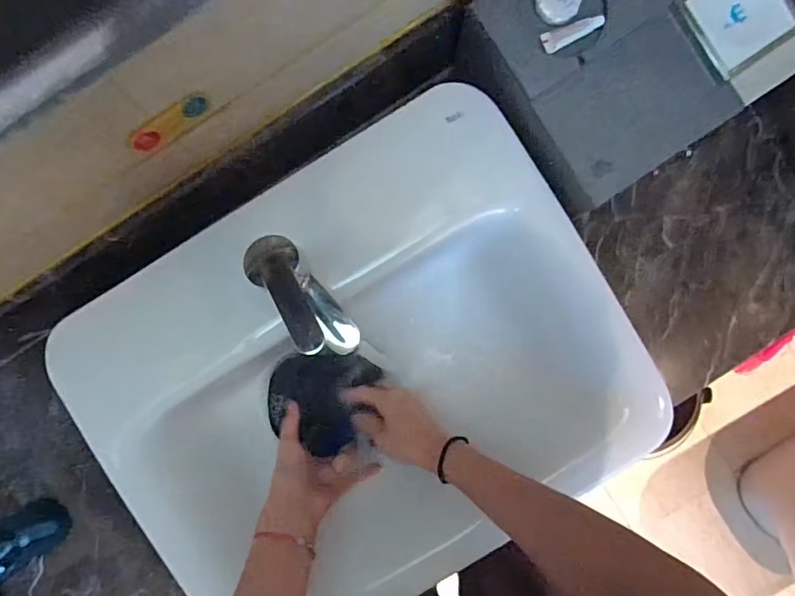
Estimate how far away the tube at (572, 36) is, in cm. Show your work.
Edge pixels: (541, 46), (605, 20)
Actual size ≈ 6.6 cm
Apparent size = √((605 − 541)² + (46 − 20)²) = 69 px
Focal length ≈ 490 px
Distance from the camera = focal length × actual size / apparent size = 490 × 6.6 / 69 = 46.9 cm
